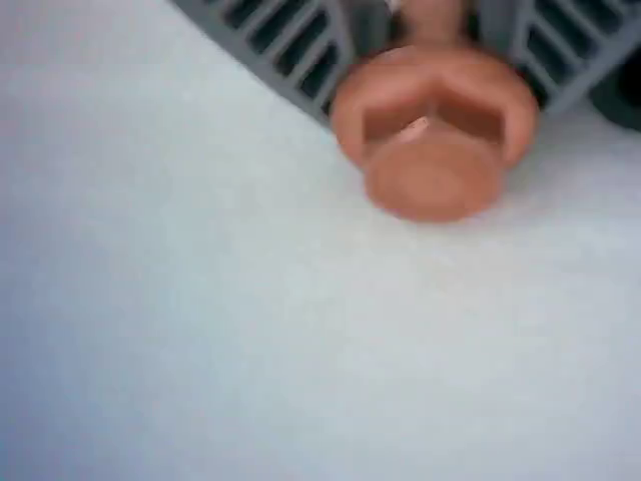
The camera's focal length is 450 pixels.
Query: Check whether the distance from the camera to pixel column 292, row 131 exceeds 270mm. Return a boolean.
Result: False
